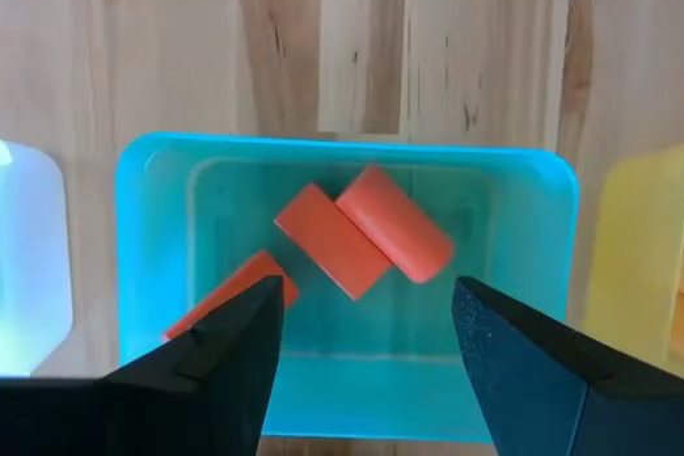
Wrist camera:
Estimate the distance from the fingertips to the orange bar @ (374, 202).
The gap is 10 centimetres.

Work out how far the gripper fingertips are from the orange block @ (312, 220).
11 centimetres, roughly.

